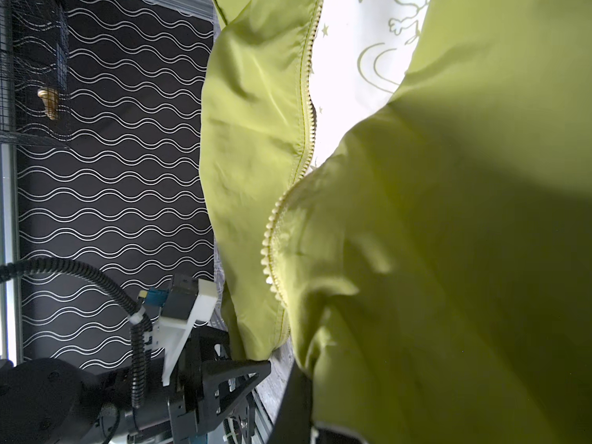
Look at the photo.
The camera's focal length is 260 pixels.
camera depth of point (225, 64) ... 27.0 cm
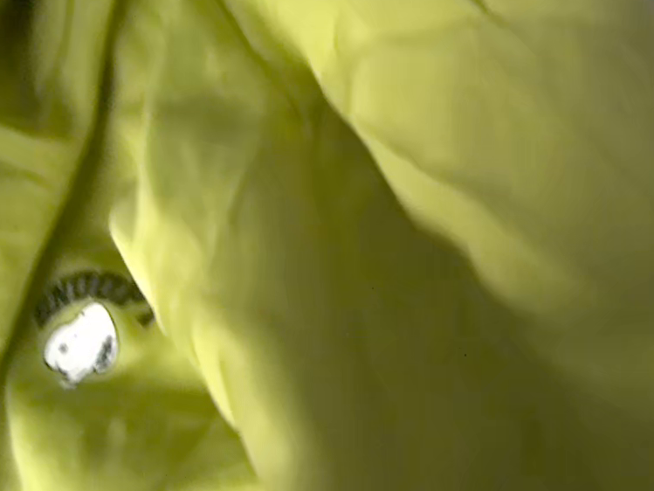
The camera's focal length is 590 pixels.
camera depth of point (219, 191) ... 14.9 cm
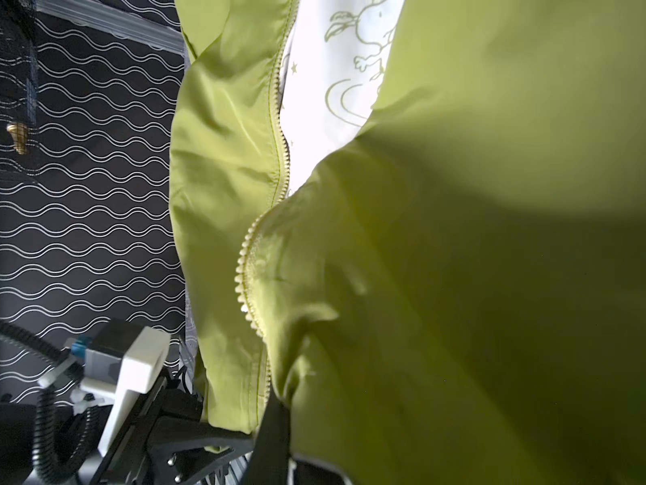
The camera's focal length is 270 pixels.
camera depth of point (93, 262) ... 57.0 cm
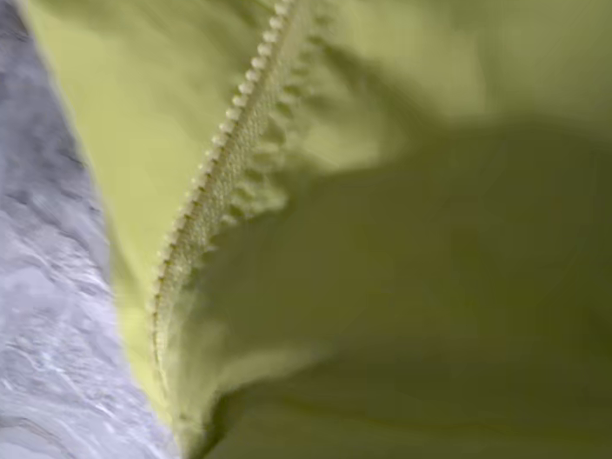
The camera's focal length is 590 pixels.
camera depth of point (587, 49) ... 14.7 cm
